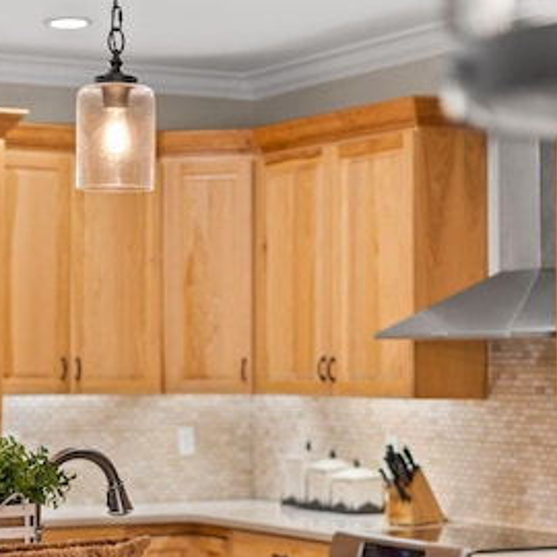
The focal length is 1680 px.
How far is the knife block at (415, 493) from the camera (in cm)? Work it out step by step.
Endpoints: (386, 518), (447, 519)
Actual size ≈ 21.3 cm
Size in pixels = √((447 − 386)² + (519 − 518)²) = 61 px
Depth = focal length × actual size / size in pixels = 1680 × 21.3 / 61 = 586.6 cm
